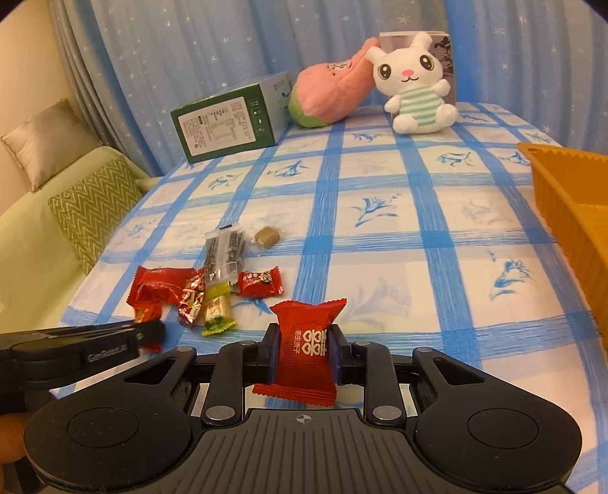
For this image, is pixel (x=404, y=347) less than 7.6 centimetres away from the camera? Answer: no
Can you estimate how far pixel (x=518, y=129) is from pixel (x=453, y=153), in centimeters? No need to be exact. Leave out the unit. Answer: 23
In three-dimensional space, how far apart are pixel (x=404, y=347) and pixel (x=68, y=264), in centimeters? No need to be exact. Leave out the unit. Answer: 132
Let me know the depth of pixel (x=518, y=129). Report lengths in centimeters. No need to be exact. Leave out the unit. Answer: 40
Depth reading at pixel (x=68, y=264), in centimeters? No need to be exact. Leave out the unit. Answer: 92
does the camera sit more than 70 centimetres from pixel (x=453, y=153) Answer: no
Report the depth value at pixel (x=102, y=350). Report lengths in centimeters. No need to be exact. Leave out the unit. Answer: 13
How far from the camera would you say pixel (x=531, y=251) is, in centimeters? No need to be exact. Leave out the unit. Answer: 21
